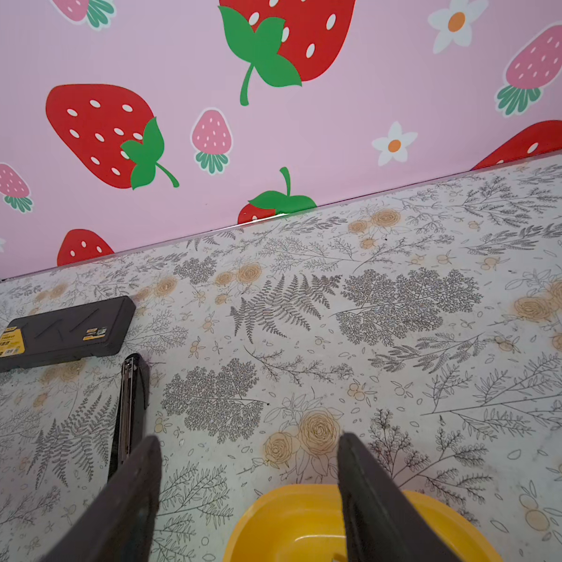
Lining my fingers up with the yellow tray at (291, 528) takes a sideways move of 1.3 inches to the right.
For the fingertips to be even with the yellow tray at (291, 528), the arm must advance 2.7 inches.
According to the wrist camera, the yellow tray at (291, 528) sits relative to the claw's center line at 7.1 inches down.
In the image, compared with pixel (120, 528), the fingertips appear higher.
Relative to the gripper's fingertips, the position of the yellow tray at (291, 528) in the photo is lower.
